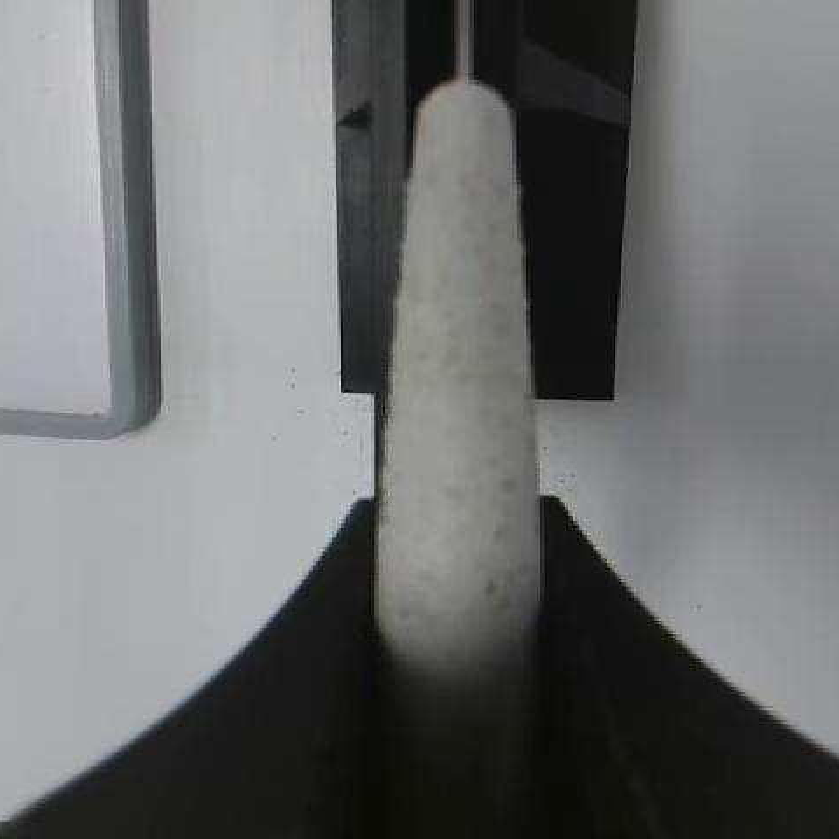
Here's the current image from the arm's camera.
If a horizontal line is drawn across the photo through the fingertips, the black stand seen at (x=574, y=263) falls above it.
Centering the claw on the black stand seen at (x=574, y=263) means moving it 3.4 cm right and 0.6 cm up.
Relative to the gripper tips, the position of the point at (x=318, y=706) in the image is lower.
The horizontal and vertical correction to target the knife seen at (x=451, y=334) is 0.1 cm left and 3.8 cm up.
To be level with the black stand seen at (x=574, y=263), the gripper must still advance 13.2 cm.
